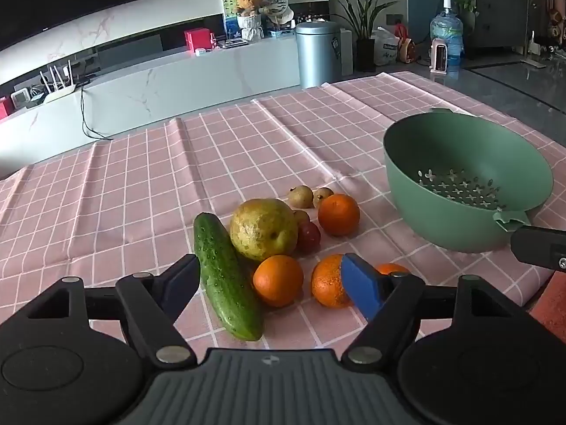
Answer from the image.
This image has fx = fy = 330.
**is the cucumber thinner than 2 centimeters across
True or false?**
False.

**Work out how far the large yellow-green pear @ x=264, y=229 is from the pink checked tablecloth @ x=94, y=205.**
Approx. 28.9 centimeters.

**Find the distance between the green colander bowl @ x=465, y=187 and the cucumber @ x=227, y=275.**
Approx. 31.2 centimeters.

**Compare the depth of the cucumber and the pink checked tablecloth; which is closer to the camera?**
The cucumber.

